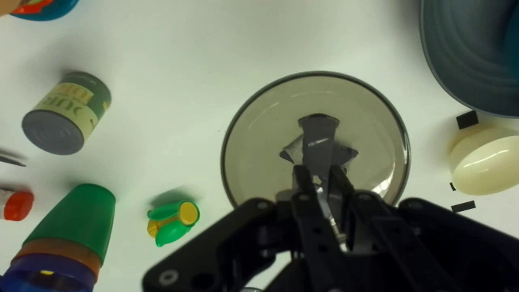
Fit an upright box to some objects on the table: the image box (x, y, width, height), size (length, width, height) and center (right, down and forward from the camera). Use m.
- green tin can: [22, 72, 89, 83], [0.041, 0.041, 0.067], [-0.157, -0.033, 0.255] m

